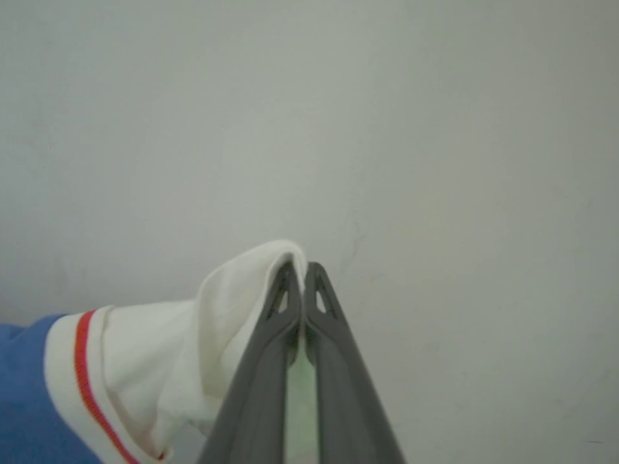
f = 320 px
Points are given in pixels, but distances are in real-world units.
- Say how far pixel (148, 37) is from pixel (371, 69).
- Somewhere around 14.7 centimetres.
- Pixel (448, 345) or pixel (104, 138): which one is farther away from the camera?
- Pixel (448, 345), it's more distant.
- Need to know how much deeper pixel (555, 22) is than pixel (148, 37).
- Pixel (555, 22) is farther by 3.0 centimetres.
